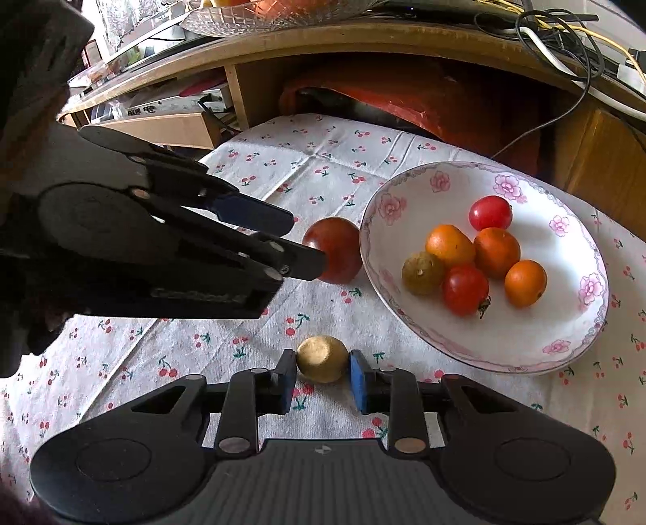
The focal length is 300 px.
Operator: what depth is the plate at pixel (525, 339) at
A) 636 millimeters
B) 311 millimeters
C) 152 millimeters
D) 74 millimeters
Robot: C
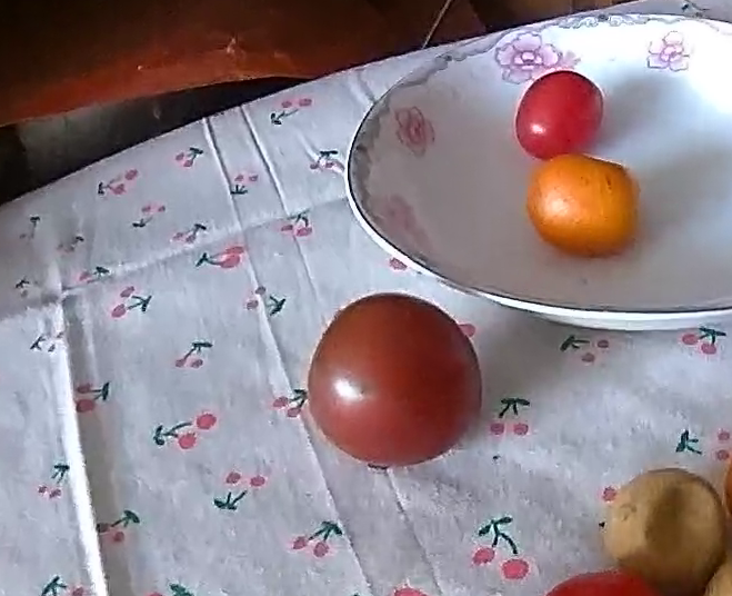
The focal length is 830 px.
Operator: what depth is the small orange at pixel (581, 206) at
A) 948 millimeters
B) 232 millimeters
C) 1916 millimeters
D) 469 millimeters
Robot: B
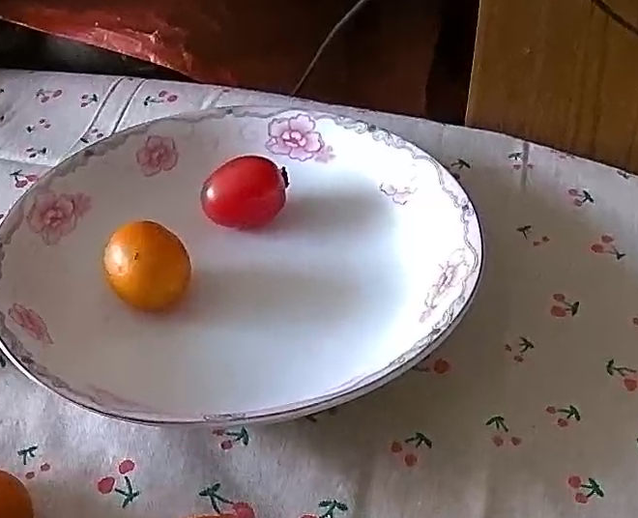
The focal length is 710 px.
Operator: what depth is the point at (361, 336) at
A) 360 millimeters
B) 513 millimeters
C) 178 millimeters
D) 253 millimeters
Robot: D
